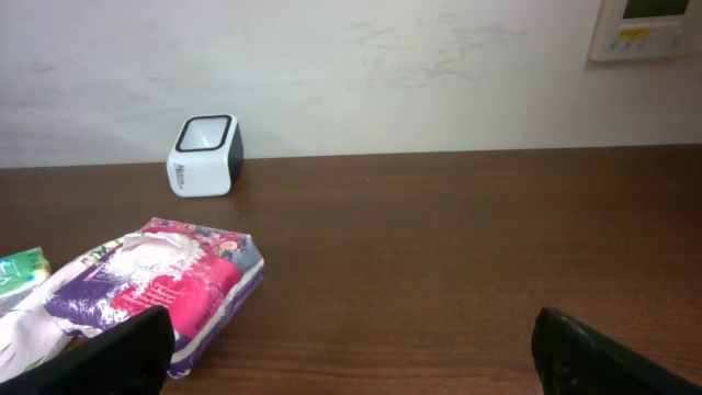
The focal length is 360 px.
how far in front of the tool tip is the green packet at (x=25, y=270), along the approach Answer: 19.3 cm
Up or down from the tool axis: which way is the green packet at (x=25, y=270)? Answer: down
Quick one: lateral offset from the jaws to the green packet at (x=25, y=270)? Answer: 29.8 cm left
